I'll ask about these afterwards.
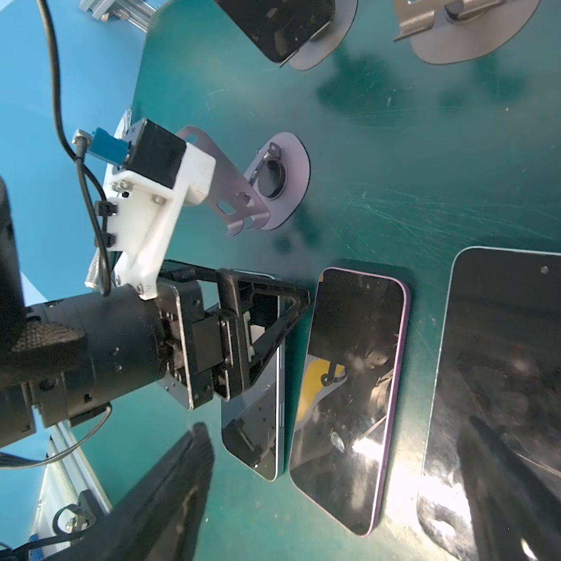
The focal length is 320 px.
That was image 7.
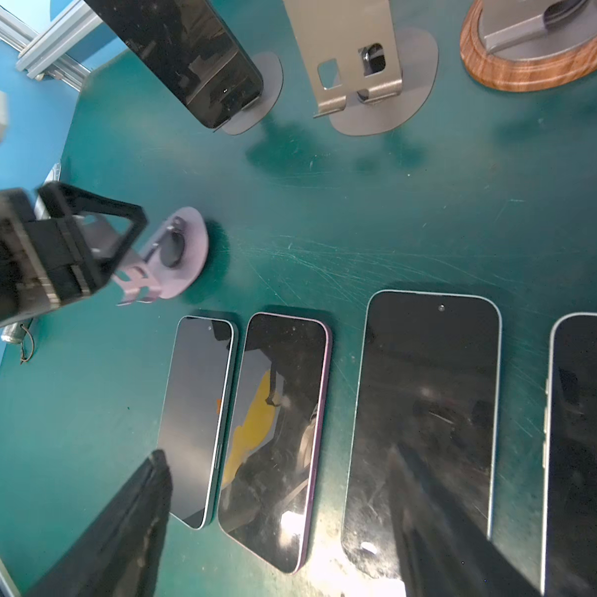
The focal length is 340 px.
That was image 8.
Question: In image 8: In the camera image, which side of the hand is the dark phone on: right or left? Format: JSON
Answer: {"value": "left"}

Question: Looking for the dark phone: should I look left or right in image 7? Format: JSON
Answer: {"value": "right"}

